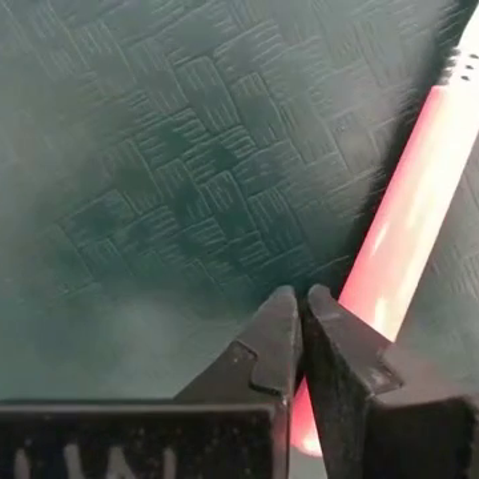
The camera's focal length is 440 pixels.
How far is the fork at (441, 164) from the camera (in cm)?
10.8
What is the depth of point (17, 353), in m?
0.11
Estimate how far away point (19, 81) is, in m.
0.10
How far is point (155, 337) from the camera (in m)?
0.11
